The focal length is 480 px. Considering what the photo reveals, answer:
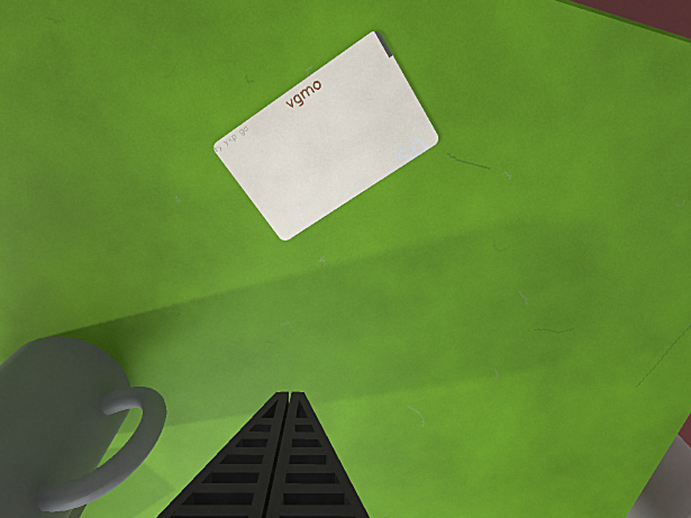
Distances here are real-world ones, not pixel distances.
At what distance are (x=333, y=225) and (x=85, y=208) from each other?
0.371ft

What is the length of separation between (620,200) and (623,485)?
184 mm

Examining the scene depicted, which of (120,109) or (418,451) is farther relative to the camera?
(418,451)

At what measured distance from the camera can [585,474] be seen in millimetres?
290

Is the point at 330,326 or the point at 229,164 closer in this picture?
the point at 229,164

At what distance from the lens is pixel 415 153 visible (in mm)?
216

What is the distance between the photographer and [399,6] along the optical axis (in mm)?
196

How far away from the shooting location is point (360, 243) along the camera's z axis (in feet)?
0.76

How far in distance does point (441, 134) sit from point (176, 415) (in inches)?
7.91

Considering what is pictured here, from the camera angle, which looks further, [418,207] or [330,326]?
[330,326]

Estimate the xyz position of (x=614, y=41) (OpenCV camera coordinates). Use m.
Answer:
(0.113, -0.092, 0.203)

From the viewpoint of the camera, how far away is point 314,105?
0.21 m

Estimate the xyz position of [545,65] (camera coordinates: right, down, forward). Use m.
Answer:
(0.085, -0.082, 0.206)

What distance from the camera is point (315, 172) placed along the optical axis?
0.715 ft

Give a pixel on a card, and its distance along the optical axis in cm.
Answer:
(328, 137), 21.3 cm

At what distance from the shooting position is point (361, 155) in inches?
8.50

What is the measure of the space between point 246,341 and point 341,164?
0.337ft

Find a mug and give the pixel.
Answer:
[61, 432]

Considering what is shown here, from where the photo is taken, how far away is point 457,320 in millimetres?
249
